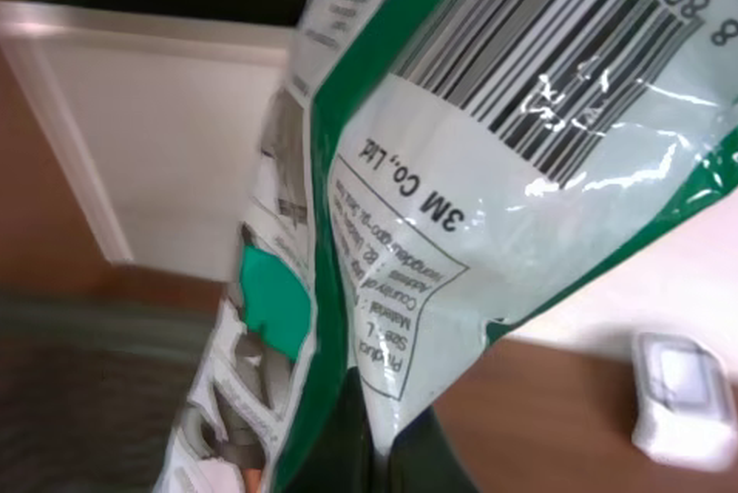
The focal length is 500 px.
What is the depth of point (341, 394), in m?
0.08
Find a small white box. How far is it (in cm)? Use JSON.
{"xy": [687, 430], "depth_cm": 55.5}
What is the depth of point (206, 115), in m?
0.62
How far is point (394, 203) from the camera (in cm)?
8.0
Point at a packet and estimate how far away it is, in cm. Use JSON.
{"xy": [547, 85], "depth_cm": 7.6}
